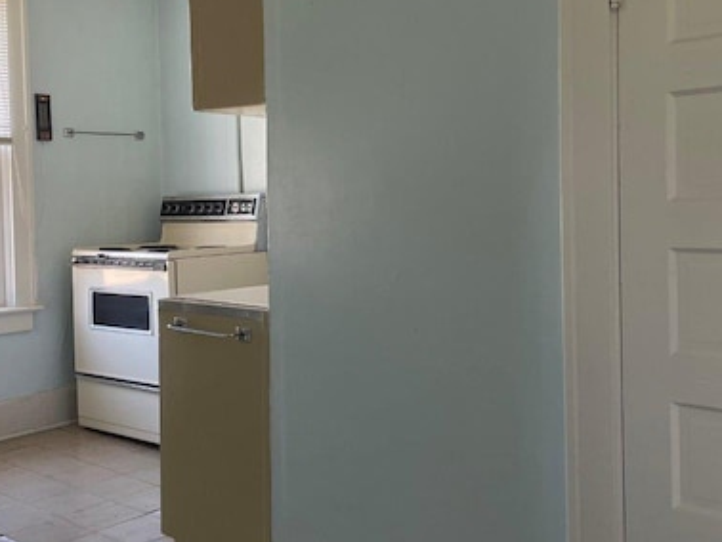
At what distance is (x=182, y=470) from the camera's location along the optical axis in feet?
10.3

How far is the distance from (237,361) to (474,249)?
0.97 meters

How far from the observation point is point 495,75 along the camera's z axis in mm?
2222

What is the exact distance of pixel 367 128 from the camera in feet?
8.22

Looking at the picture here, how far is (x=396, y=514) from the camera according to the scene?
2.51m

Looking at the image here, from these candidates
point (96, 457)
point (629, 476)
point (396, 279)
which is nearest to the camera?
point (629, 476)

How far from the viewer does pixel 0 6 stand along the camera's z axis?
4690 mm

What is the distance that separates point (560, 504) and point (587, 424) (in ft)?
0.71

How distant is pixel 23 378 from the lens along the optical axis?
16.0 feet

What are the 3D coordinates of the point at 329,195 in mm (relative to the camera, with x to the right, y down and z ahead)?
(-89, -213, 2612)

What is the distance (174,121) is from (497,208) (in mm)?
3553

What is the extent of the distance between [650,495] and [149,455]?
3.05 meters

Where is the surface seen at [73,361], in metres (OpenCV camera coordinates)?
(-1.58, 0.50, 5.12)

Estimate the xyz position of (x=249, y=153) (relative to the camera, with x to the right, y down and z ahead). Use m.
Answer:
(-0.61, -0.64, 5.07)

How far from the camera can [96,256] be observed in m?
4.79

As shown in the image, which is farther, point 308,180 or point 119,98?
point 119,98

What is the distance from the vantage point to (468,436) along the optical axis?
234 cm

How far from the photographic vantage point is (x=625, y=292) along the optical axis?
2.02 meters

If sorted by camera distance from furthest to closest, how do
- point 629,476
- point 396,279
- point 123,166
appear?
point 123,166
point 396,279
point 629,476

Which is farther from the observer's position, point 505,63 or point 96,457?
point 96,457

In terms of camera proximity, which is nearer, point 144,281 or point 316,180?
point 316,180

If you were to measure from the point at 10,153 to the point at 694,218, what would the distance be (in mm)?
3824

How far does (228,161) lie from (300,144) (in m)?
2.56
